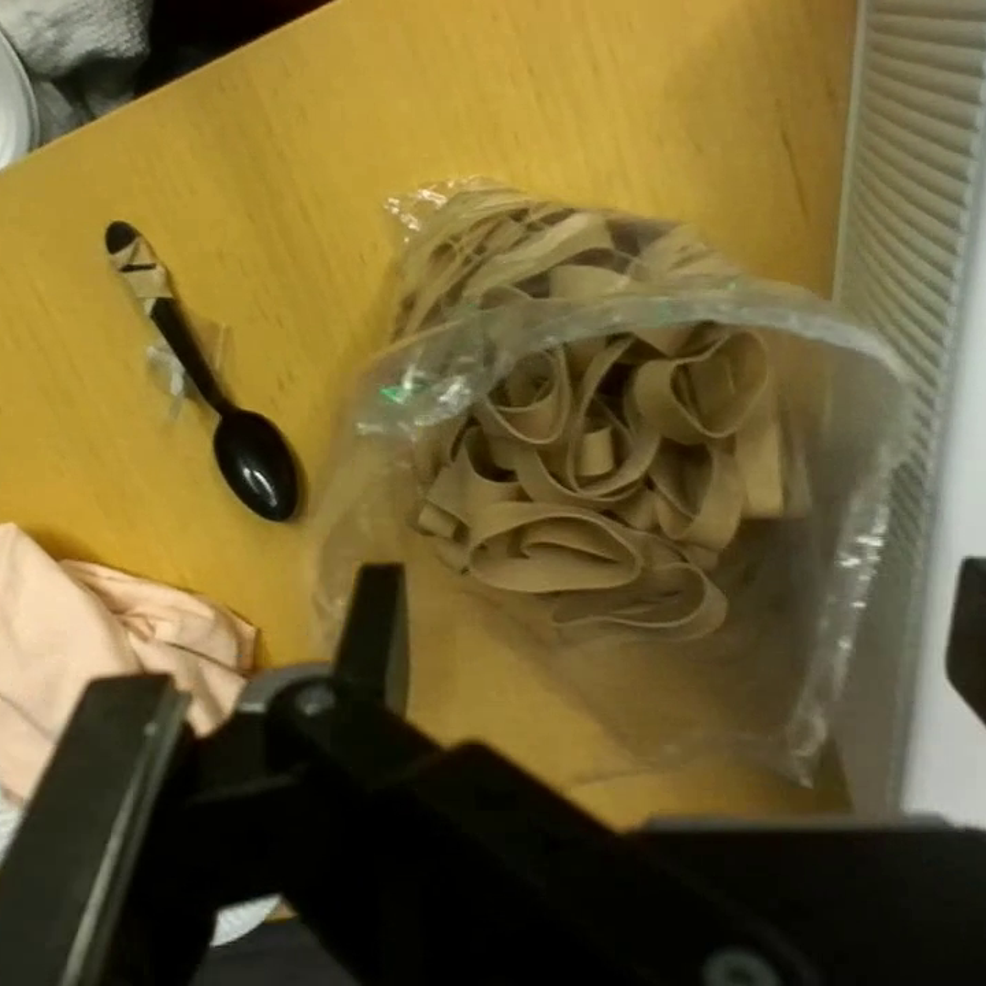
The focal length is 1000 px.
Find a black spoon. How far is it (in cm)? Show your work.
Position in the image: (252, 453)
Edges: (112, 222), (289, 517)
Size in pixels = sqrt((289 - 112)^2 + (517 - 222)^2) = 344 px
Real size ≈ 15.7 cm
Depth = focal length * real size / size in pixels = 1000 * 15.7 / 344 = 45.6 cm
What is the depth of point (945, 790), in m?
0.321
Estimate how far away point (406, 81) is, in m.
0.407
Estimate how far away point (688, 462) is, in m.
0.290
